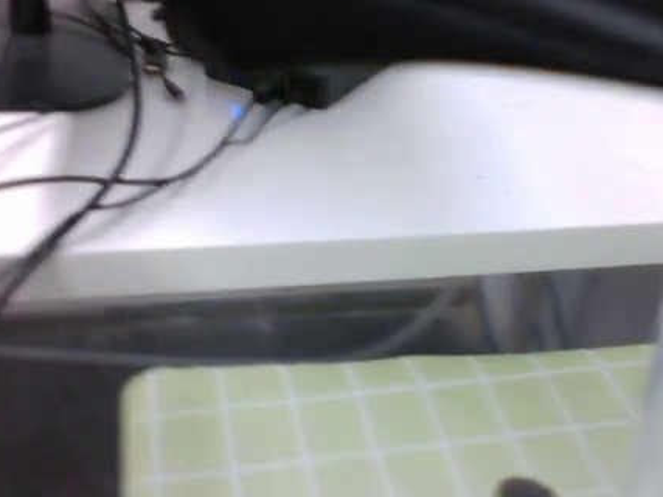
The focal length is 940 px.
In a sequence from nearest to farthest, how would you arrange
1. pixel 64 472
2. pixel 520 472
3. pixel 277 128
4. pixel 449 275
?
pixel 520 472 < pixel 449 275 < pixel 277 128 < pixel 64 472

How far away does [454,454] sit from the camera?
535 millimetres

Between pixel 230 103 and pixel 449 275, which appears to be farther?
pixel 230 103

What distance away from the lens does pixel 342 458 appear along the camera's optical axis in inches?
20.81

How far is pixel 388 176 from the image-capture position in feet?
2.059

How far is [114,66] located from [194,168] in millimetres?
146

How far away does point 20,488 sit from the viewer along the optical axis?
4.114 feet

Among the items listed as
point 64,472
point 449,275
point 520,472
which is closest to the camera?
point 520,472

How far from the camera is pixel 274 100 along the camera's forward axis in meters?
0.703

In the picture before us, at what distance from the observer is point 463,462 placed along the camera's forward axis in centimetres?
53.0

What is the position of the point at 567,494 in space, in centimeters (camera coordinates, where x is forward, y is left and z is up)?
(51.3, -13.0, -13.6)

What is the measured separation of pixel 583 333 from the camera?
0.780 m

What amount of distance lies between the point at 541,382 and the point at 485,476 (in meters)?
0.093

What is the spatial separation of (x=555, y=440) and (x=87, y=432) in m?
0.933

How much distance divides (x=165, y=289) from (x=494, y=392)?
0.212 metres

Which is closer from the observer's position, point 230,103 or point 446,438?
point 446,438

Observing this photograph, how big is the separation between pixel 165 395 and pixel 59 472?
786 mm

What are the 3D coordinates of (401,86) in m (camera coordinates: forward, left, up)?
(0.745, -0.055, 0.128)

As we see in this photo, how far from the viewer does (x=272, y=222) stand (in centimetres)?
57.4

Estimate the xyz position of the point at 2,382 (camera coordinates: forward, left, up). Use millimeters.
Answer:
(1402, 487, -200)

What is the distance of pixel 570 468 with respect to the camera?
530 millimetres

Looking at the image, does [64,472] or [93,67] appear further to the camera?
[64,472]

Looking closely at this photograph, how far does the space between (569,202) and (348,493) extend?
0.241 meters
